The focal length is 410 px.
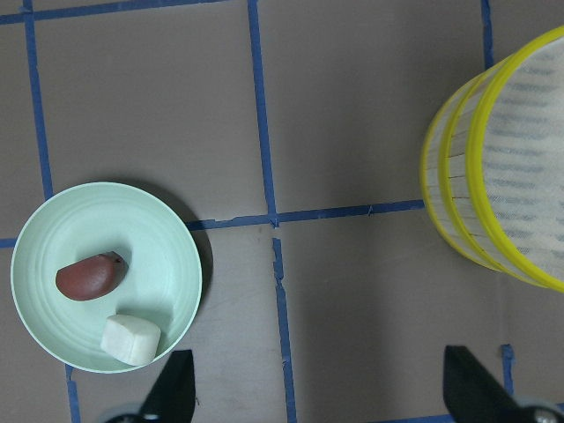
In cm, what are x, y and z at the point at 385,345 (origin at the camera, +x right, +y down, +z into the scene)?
(11.1, 14.9, 45.3)

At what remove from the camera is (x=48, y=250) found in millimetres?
446

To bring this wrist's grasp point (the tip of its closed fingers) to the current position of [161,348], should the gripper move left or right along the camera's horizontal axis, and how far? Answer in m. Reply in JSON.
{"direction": "left", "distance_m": 0.145}

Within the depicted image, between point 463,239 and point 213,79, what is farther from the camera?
point 213,79

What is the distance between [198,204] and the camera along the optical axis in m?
0.450

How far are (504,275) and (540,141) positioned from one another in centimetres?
16.0

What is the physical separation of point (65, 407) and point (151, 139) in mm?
319

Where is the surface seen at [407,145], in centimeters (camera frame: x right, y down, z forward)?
(13.2, -7.1, 44.3)

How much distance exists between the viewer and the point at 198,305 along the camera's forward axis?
0.429 meters

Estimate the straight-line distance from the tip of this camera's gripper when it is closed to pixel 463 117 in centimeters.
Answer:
26.6

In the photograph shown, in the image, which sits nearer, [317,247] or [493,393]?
[493,393]

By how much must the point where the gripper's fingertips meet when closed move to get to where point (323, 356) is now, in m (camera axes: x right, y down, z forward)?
(0.031, 0.104, 0.295)

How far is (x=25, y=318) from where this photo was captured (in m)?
0.430

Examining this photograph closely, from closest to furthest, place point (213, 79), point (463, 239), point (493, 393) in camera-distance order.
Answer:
point (493, 393) → point (463, 239) → point (213, 79)

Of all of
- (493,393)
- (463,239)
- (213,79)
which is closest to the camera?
(493,393)

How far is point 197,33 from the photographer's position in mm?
440

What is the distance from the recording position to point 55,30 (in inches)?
17.41

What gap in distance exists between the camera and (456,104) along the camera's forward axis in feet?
1.230

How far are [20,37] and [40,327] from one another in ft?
1.035

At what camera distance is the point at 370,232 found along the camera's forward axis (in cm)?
44.8

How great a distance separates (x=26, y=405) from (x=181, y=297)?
0.222 metres

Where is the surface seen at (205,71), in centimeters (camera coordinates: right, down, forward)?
(-8.7, -15.1, 44.2)

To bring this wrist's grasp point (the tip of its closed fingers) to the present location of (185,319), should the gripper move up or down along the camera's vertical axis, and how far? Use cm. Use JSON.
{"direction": "down", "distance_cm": 5.9}

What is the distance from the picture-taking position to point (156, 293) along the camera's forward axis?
0.452 metres

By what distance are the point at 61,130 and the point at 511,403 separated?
18.81 inches

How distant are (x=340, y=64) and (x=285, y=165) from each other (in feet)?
0.403

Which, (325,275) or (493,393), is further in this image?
(325,275)
